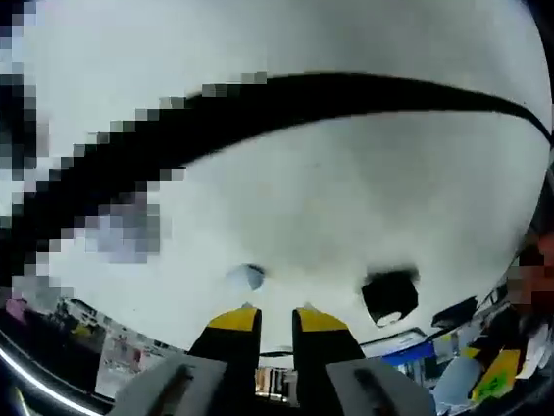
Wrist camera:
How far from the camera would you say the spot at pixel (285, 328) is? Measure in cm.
24.1 cm
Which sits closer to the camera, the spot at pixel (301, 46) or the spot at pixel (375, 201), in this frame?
the spot at pixel (301, 46)
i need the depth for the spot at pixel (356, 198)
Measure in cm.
8.8 cm
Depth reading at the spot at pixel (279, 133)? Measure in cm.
7.0 cm
